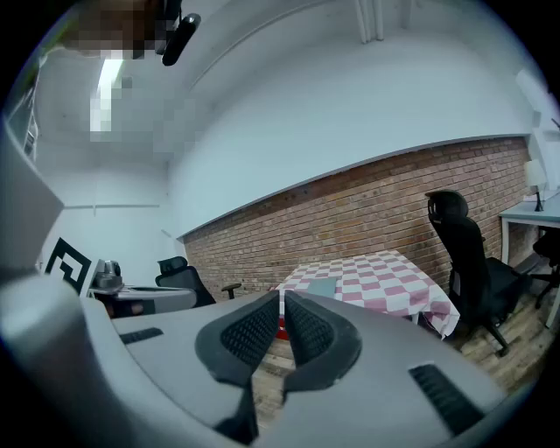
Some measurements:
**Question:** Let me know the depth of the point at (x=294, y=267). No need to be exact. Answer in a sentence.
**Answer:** The camera's distance to the point at (x=294, y=267) comes out to 120 centimetres.

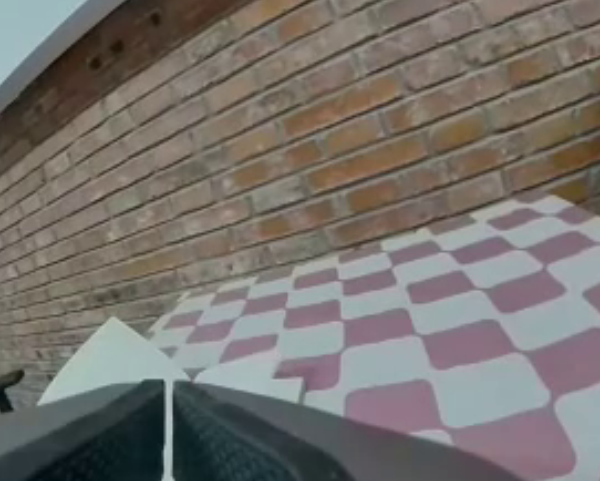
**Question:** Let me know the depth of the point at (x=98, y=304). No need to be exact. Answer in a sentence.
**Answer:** The camera's distance to the point at (x=98, y=304) comes out to 86 centimetres.

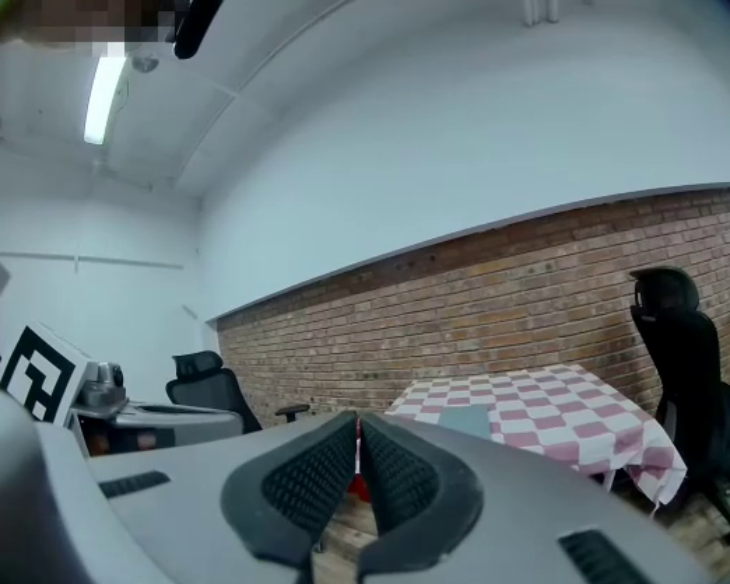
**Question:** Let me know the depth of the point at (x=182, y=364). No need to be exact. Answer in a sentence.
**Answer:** The camera's distance to the point at (x=182, y=364) comes out to 96 centimetres.

